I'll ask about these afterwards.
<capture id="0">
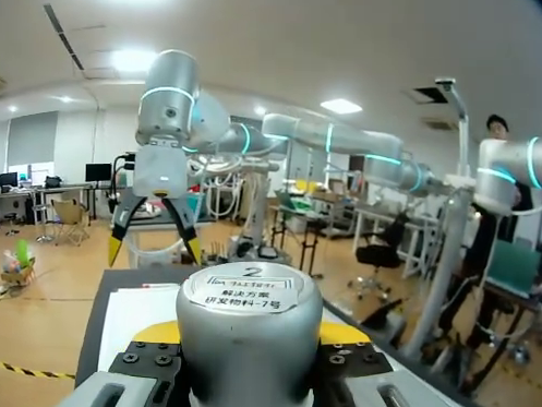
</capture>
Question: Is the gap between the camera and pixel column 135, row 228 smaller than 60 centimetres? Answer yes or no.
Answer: no

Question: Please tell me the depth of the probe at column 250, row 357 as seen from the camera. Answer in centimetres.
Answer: about 6 centimetres

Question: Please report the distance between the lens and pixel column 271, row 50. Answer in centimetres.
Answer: about 239 centimetres

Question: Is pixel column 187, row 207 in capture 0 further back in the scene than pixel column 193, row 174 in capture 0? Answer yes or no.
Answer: no

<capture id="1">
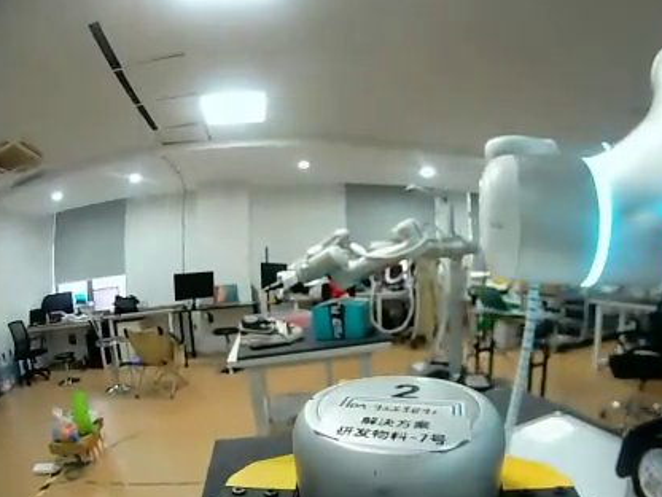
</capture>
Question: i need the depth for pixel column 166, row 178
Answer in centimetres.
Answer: about 434 centimetres

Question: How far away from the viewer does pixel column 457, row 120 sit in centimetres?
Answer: about 323 centimetres

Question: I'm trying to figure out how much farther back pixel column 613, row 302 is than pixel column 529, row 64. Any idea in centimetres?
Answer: about 38 centimetres

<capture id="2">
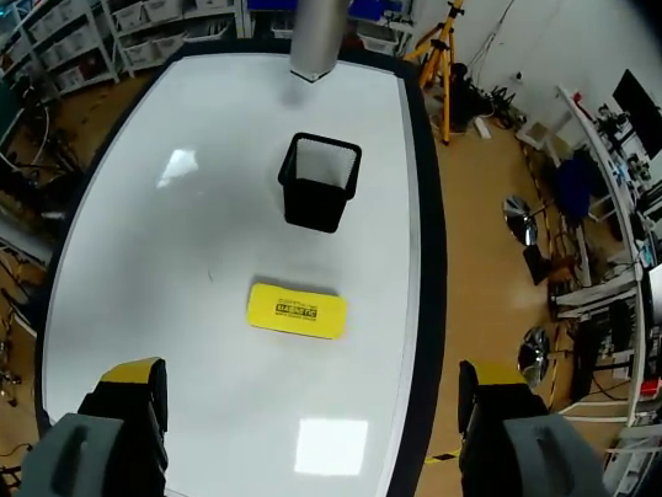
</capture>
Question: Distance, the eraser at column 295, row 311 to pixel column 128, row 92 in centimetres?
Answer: about 242 centimetres

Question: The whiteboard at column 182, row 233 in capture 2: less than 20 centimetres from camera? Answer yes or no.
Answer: no

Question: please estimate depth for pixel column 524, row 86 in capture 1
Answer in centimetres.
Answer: about 235 centimetres

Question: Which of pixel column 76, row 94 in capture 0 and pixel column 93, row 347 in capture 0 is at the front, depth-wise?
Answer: pixel column 93, row 347 in capture 0

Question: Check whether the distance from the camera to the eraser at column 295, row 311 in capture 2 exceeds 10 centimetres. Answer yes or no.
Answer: yes

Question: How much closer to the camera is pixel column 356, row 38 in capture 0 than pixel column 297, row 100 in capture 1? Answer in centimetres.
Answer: 113 centimetres

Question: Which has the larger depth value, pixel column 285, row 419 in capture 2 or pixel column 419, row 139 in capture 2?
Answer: pixel column 419, row 139 in capture 2

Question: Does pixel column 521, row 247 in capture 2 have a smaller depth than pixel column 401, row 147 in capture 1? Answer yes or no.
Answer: yes

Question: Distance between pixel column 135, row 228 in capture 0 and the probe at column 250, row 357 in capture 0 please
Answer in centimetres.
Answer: about 152 centimetres

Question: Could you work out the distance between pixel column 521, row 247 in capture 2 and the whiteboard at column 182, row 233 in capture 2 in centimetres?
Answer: about 181 centimetres

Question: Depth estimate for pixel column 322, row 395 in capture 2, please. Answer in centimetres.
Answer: about 28 centimetres

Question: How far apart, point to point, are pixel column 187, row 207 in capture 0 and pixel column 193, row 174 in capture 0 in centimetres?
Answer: about 133 centimetres

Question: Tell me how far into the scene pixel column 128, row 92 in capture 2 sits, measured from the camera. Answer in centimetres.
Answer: about 138 centimetres

